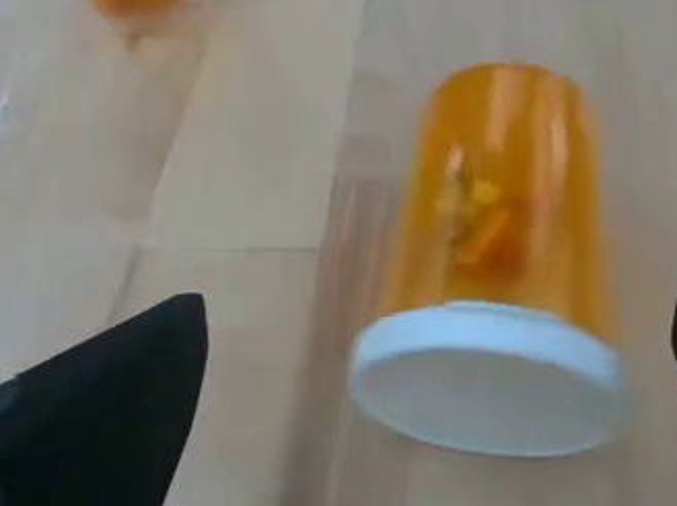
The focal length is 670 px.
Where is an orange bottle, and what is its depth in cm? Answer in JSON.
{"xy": [486, 360], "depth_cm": 9.8}
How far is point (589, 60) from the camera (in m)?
0.184
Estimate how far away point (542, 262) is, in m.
0.108
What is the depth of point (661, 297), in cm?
14.1
